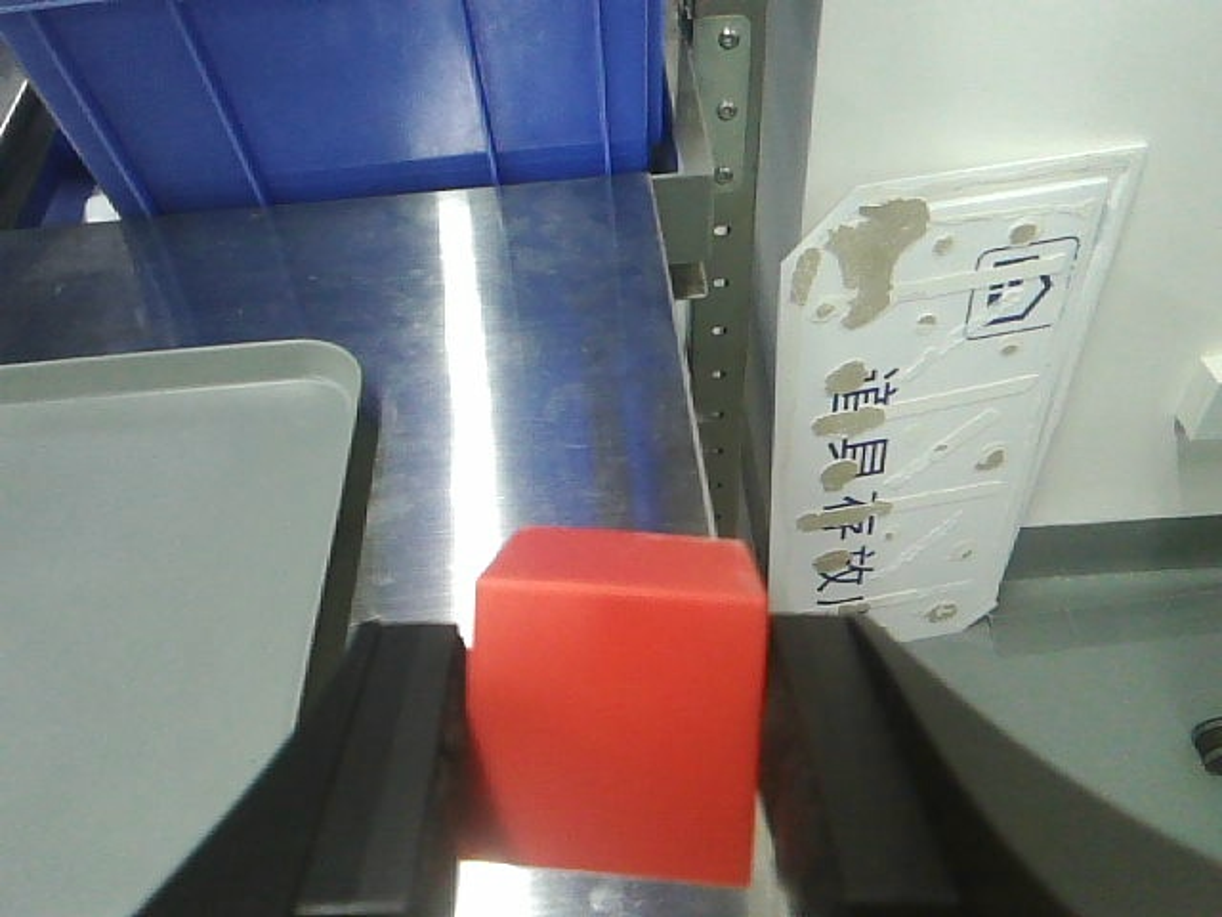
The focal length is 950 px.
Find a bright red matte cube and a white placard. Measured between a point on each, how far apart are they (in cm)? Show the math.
Bright red matte cube: at (615, 696), depth: about 10.1 cm
White placard: at (948, 383), depth: about 91.9 cm
Offset across the image: about 33.3 cm
Depth offset = 91.9 - 10.1 = 81.8 cm
Straight-line distance = sqrt(offset across the image^2 + depth offset^2) = sqrt(33.3^2 + 81.8^2) = 88.3 cm
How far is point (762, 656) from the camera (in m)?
0.100
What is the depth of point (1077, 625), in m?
1.221
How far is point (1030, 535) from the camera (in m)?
1.167
